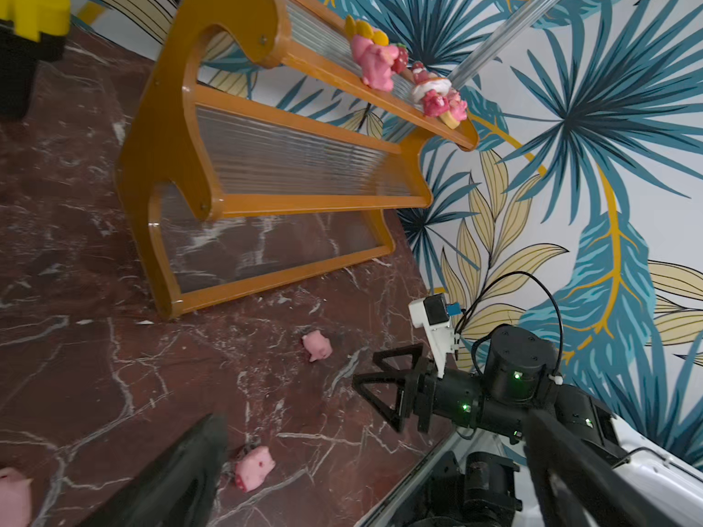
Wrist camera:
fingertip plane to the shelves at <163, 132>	25.1 cm
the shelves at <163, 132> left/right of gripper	left
